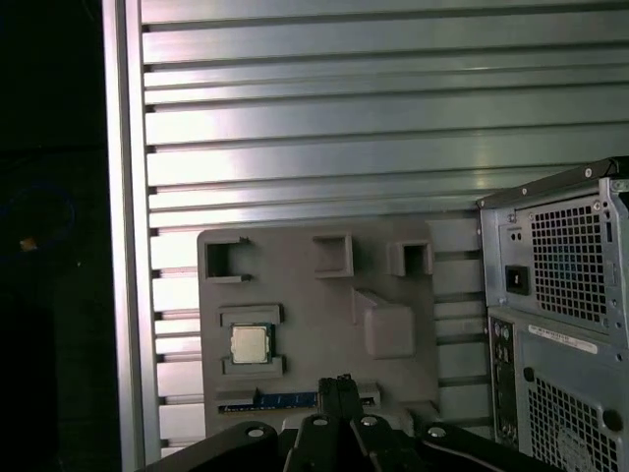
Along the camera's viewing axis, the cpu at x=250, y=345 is 34.7 centimetres out.
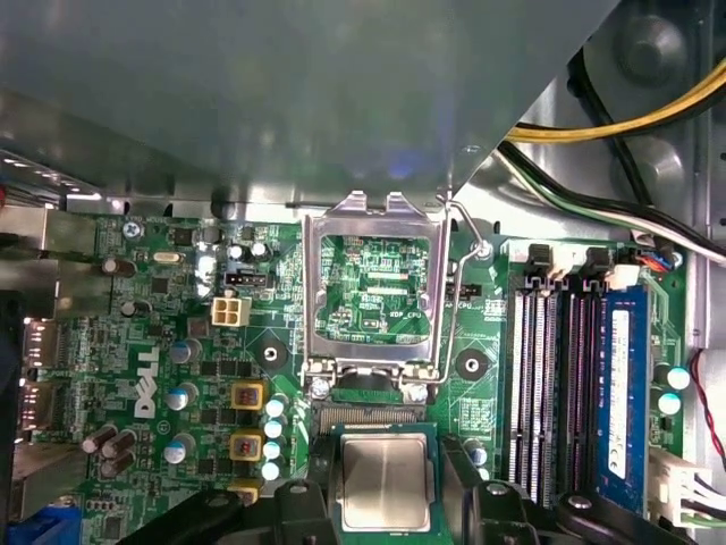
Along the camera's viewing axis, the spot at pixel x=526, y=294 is 16.0 centimetres out.
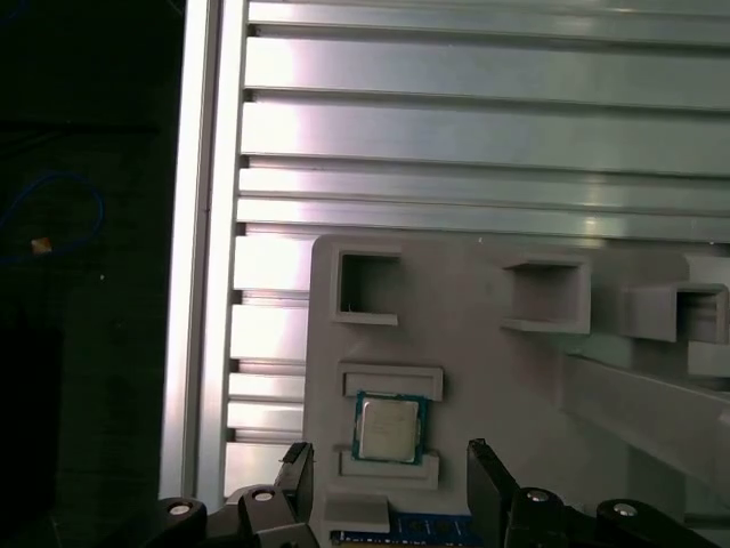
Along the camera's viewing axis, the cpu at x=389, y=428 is 23.9 centimetres out.
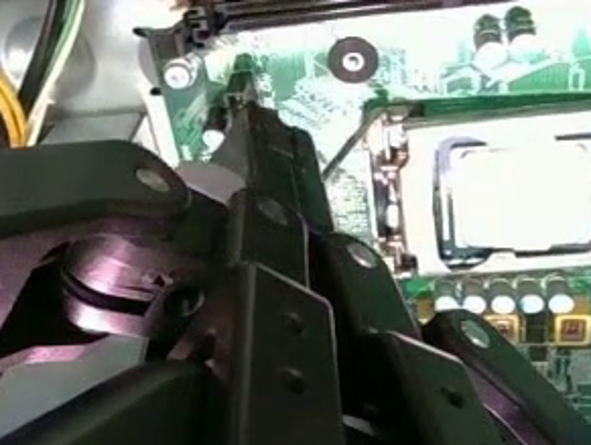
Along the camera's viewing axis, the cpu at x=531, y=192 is 20.1 centimetres out.
